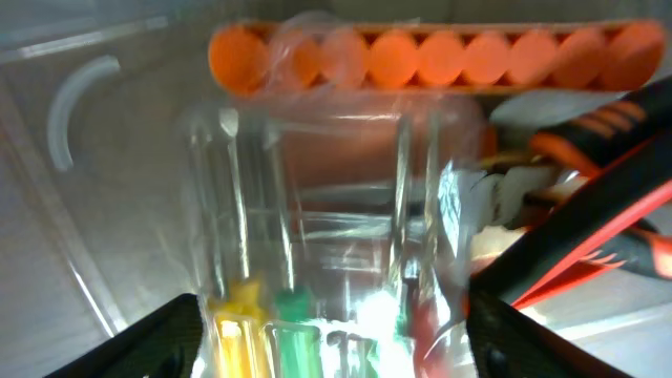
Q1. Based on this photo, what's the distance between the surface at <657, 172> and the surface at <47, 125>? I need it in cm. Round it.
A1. 17

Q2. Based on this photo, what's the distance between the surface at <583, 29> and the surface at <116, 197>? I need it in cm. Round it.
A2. 15

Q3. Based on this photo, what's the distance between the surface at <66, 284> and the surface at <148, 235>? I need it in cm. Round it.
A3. 4

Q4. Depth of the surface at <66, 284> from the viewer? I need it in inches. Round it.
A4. 5

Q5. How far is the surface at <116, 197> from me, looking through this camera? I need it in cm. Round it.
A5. 11

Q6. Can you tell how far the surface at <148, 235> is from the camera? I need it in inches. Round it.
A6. 5

